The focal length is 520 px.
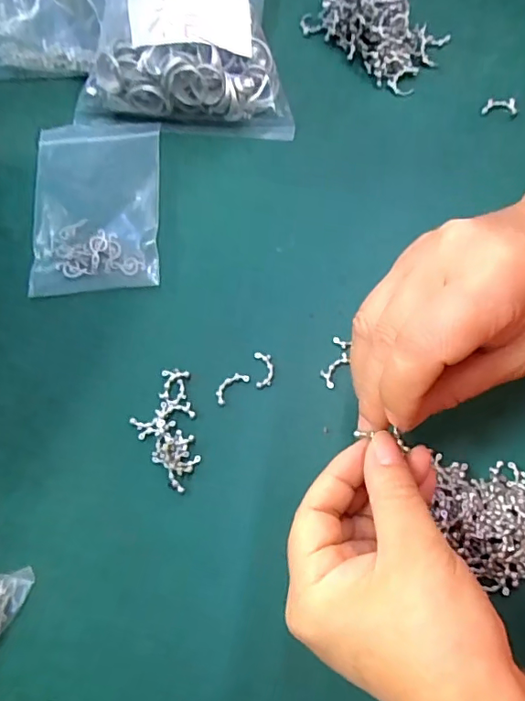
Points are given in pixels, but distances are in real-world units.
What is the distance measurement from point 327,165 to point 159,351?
0.165m

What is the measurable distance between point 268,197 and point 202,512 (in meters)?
0.202

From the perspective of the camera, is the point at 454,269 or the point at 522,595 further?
the point at 522,595

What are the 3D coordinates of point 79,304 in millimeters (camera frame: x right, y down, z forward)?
(-110, -26, 332)

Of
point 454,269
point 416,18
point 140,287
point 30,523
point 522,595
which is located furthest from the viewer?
point 416,18

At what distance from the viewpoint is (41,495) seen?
0.958 ft

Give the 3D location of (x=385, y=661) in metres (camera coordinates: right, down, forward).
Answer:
(0.041, 0.105, 0.162)

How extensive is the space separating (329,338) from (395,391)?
121 mm

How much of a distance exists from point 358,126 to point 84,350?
0.227 metres

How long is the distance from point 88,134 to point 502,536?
0.356 metres

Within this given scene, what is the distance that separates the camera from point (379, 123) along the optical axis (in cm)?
35.6

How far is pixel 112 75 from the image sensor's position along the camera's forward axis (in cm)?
35.8

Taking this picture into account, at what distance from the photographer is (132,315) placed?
1.066ft

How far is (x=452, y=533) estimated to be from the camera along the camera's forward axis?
0.241m

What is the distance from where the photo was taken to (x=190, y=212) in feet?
1.129

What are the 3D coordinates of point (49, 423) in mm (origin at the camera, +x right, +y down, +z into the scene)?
(-121, 43, 307)

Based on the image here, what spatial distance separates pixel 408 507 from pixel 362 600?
39mm

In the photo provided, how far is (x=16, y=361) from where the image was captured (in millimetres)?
325

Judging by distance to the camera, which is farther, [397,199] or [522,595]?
[397,199]

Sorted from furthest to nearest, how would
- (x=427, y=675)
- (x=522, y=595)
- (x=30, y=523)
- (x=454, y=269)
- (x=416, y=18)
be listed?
(x=416, y=18) → (x=30, y=523) → (x=522, y=595) → (x=454, y=269) → (x=427, y=675)

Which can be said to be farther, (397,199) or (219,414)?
(397,199)

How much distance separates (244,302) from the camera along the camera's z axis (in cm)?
32.2

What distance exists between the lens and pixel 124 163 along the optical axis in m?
0.360
